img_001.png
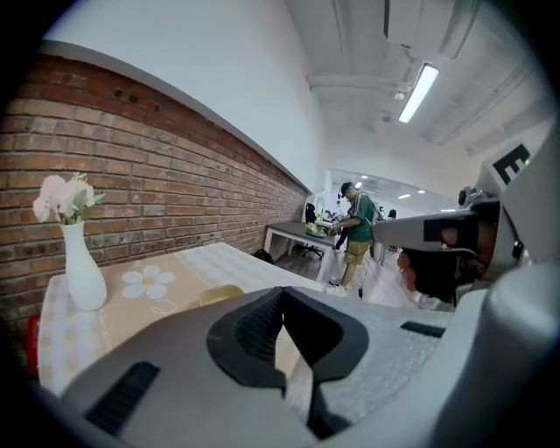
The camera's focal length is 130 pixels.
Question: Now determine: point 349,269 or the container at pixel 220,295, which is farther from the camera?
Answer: point 349,269

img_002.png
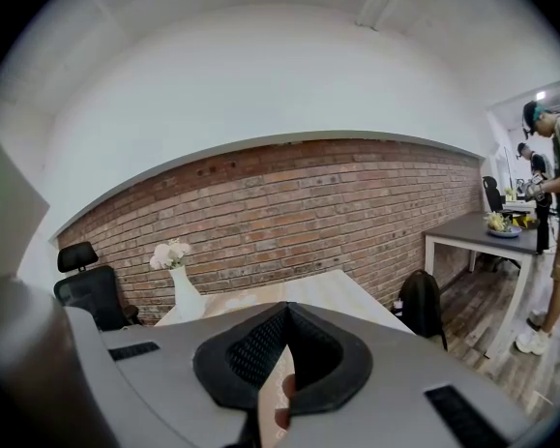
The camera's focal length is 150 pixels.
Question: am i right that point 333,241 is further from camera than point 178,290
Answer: yes

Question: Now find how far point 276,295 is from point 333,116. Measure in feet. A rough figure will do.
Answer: 3 feet

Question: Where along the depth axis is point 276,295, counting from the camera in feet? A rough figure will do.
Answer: 2 feet

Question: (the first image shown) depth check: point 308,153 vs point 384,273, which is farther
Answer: point 384,273

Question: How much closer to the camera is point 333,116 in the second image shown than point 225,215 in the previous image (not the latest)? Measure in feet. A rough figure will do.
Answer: 1 foot

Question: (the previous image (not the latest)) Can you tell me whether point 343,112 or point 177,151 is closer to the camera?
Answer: point 177,151

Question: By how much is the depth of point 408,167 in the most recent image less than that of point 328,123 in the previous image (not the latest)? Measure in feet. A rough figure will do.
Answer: 6 feet

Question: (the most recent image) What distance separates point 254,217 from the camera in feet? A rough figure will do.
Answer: 3 feet

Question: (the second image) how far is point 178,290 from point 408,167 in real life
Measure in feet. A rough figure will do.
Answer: 5 feet

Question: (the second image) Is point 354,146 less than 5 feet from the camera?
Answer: yes

